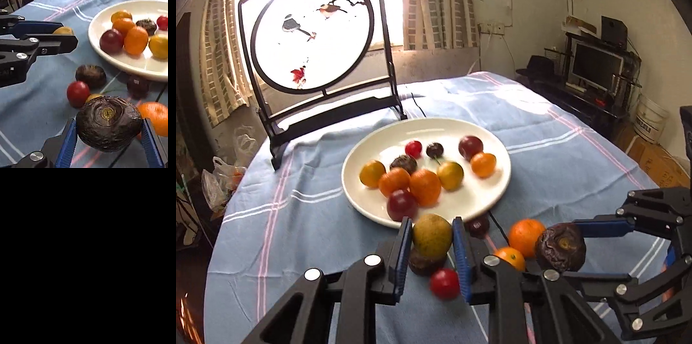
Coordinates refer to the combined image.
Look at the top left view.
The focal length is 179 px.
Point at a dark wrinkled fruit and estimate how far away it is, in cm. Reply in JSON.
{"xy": [109, 126], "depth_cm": 11.2}
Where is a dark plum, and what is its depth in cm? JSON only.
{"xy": [137, 85], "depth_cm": 22.1}
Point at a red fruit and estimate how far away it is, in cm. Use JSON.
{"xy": [78, 94], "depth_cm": 21.8}
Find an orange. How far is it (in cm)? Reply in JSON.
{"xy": [156, 117], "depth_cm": 17.0}
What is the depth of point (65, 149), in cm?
8.6
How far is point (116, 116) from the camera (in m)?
0.116
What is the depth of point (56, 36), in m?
0.148
